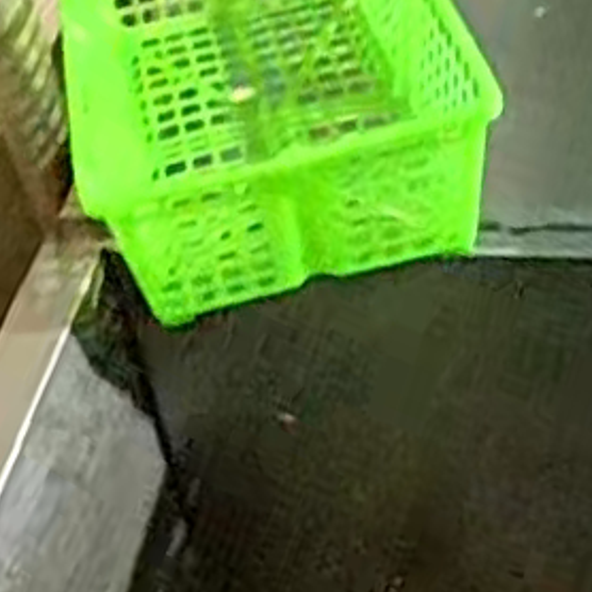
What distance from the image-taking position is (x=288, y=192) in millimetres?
612

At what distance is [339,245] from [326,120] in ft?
0.480

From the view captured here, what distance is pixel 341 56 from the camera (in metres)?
0.816

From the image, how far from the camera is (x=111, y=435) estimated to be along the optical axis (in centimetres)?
73.0

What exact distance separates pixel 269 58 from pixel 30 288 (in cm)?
23.0

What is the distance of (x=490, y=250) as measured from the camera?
0.664 m

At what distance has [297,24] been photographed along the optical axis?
33.17 inches

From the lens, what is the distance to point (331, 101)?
2.542 feet

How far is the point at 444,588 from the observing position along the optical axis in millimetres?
894

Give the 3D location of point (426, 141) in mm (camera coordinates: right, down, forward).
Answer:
(65, -77, 598)

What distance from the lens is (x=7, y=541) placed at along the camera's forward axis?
0.588 m

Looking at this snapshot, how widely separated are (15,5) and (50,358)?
250 millimetres

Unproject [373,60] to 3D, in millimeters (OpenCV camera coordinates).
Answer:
(52, -158, 805)

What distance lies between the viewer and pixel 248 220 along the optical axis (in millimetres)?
623

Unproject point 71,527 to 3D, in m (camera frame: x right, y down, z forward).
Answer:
(-0.124, 0.127, 0.668)

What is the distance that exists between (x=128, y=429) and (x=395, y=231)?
0.764 feet
